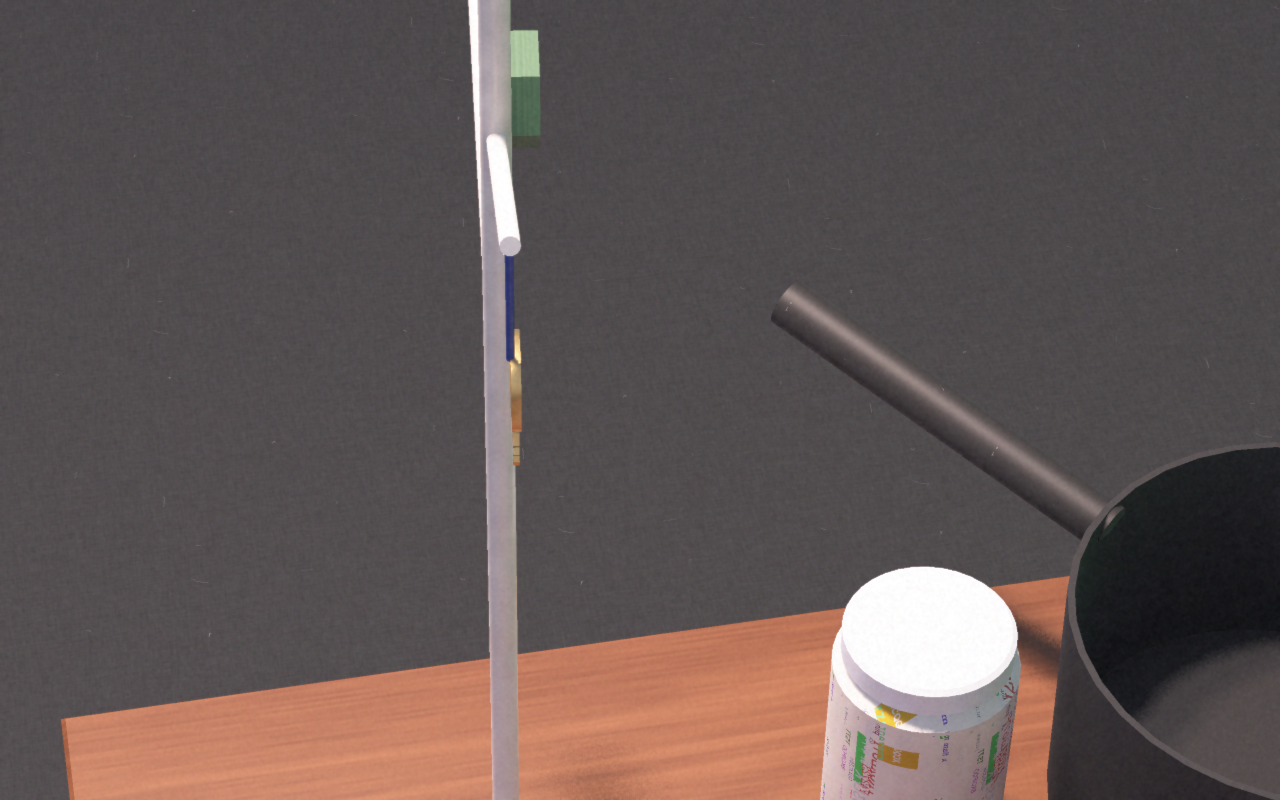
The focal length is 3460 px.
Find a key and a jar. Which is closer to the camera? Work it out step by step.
Key: pixel (516, 399), depth ≈ 103.8 cm
Jar: pixel (921, 691), depth ≈ 134.3 cm
Compare the depths: 103.8 < 134.3
Closer: key
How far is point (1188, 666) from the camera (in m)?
1.521
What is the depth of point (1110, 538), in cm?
144.9
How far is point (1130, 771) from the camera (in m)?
1.366
